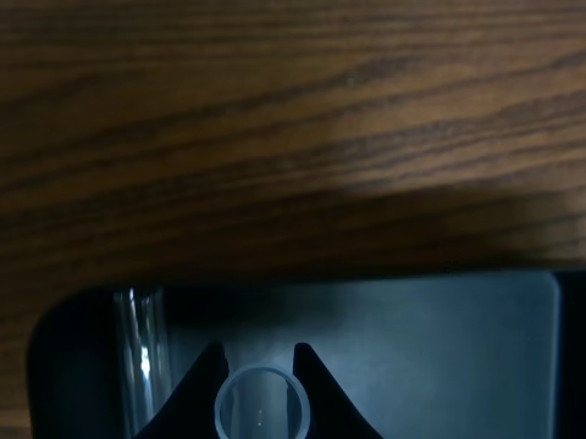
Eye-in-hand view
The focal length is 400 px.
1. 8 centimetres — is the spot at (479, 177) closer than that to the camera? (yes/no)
no
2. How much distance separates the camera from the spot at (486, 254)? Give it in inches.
Around 6.2 inches.
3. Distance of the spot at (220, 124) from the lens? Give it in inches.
Maybe 5.5 inches.
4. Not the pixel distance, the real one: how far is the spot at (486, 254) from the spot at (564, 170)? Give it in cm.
Roughly 4.3 centimetres.
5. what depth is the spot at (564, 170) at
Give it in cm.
Roughly 15.8 centimetres from the viewpoint.
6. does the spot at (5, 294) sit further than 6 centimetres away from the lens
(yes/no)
yes
